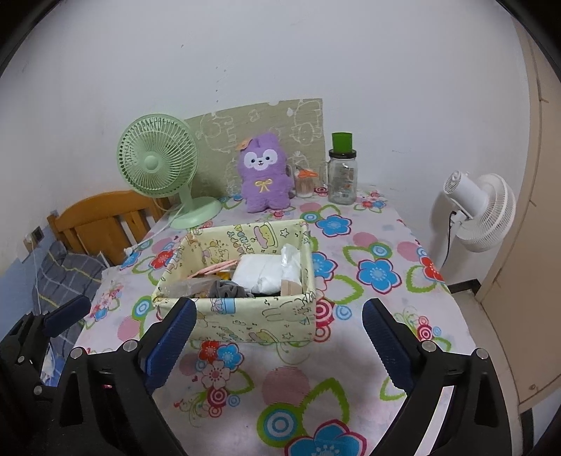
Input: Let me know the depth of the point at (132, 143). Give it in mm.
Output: 375 mm.
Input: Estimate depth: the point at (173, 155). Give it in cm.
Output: 41.4 cm.
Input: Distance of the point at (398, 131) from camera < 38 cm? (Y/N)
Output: N.
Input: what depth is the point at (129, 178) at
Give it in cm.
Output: 42.9 cm.
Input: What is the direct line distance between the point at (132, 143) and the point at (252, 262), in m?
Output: 0.395 m.
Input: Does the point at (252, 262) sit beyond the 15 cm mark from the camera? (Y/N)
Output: Y.
